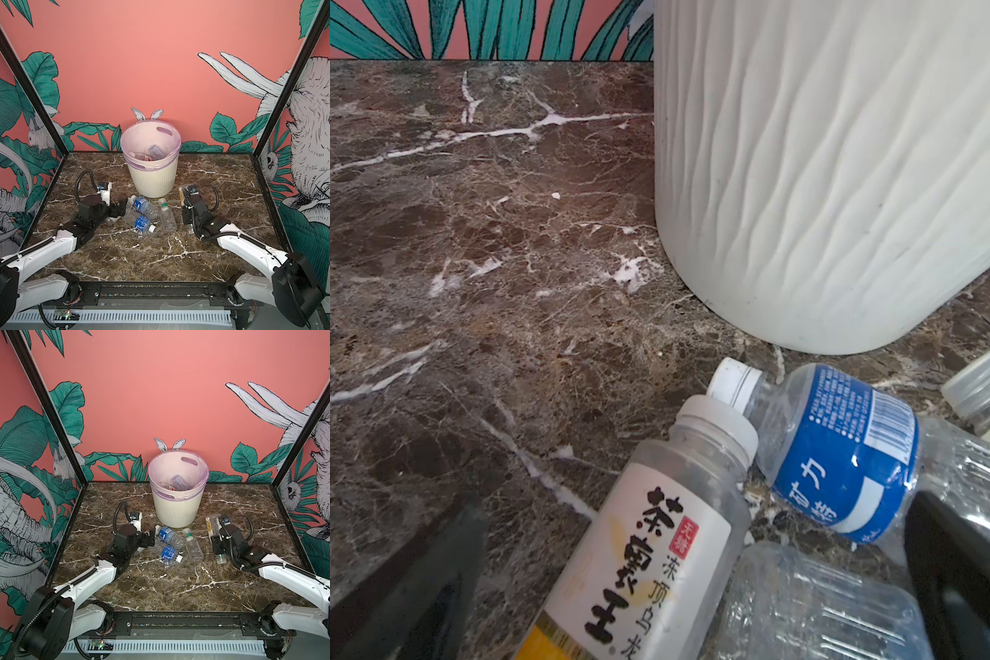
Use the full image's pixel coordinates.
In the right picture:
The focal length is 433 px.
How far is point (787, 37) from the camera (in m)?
0.137
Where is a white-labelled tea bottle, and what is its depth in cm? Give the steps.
Location: (647, 577)
Edge pixels: (594, 518), (722, 592)
Size in pixels = sqrt((722 - 594)^2 + (592 - 518)^2) = 148 px
Physical size: about 5.4 cm
Distance = focal length * physical size / size in pixels = 433 * 5.4 / 148 = 15.8 cm
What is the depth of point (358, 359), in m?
0.234
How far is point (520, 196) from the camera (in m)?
0.314
